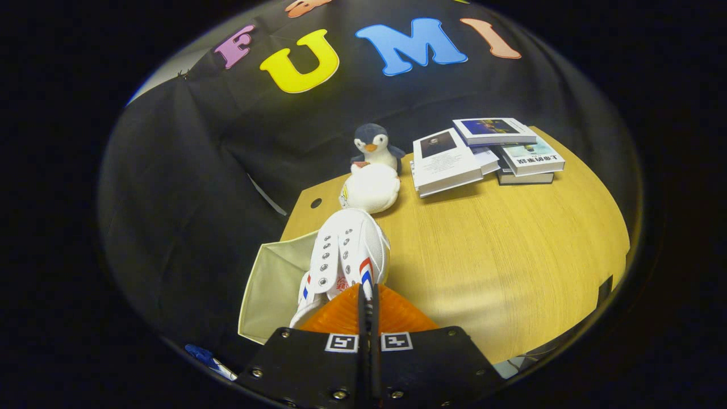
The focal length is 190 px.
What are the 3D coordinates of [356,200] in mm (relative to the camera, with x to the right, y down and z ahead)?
(-30, -35, 492)

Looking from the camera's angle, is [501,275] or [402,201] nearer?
[501,275]

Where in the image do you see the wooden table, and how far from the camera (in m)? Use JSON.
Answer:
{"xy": [500, 261], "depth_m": 0.291}

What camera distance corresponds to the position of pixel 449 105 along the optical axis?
576 mm

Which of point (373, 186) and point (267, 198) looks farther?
point (267, 198)

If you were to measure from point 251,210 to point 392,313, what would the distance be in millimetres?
1021

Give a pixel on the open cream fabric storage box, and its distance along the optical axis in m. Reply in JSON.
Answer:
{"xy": [272, 284], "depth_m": 0.356}

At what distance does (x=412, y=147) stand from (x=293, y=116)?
0.54 m

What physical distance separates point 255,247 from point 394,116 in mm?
997

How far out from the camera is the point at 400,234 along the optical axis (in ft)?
1.49

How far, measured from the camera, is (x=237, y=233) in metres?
0.78

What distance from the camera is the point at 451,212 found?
16.72 inches

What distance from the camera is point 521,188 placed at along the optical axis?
356mm

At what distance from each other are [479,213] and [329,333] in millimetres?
423

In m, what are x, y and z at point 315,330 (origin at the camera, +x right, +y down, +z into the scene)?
(-0.029, 0.075, 0.079)

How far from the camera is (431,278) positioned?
34.2cm

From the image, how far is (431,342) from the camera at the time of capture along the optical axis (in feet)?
0.20

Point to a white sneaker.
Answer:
[349,250]

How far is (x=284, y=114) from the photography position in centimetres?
64.3

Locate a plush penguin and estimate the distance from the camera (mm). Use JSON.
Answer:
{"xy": [373, 145], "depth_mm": 508}

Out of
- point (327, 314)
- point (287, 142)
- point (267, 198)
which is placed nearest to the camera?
point (327, 314)
